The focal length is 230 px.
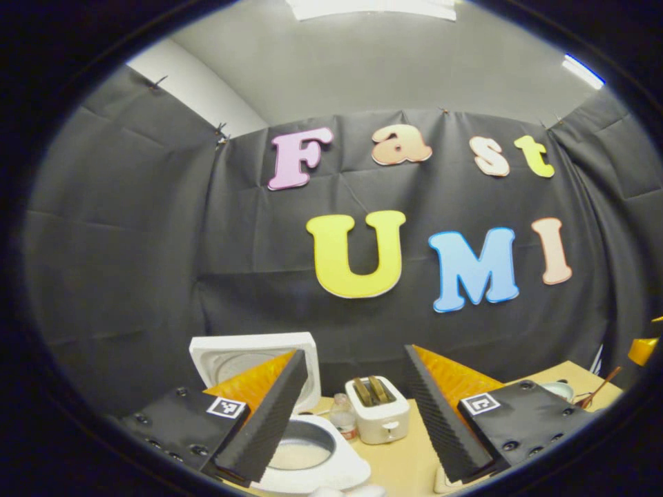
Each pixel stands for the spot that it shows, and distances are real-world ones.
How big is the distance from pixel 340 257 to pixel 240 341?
50.2 cm

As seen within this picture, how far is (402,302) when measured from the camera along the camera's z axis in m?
0.72

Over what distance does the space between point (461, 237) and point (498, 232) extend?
16.7cm

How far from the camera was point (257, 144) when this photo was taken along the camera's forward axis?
95.7 cm

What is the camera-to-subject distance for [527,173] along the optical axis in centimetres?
66.3

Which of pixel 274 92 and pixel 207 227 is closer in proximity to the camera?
pixel 207 227

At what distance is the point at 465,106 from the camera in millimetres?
1445

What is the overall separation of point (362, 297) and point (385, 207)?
383 millimetres

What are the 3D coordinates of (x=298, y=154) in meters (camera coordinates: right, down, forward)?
(-0.158, -0.476, 0.903)

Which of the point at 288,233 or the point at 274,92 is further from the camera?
the point at 274,92

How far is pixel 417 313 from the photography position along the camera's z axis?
0.70 meters

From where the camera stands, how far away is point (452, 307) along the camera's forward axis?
673 millimetres

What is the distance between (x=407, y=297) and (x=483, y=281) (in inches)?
11.74

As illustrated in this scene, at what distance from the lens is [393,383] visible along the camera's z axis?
675mm

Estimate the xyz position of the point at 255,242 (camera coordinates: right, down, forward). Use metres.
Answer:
(-0.307, -0.027, 0.856)

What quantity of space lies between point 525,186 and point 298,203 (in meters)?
1.01

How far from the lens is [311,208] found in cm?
84.4

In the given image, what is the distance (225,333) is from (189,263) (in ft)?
1.21

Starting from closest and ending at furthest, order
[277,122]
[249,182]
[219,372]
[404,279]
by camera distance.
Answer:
[219,372], [404,279], [249,182], [277,122]

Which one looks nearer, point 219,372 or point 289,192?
point 219,372

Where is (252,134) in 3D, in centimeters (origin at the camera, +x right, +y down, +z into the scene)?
(-43.8, -69.1, 98.2)

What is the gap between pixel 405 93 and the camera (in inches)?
59.62

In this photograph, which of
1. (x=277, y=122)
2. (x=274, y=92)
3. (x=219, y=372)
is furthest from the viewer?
(x=277, y=122)
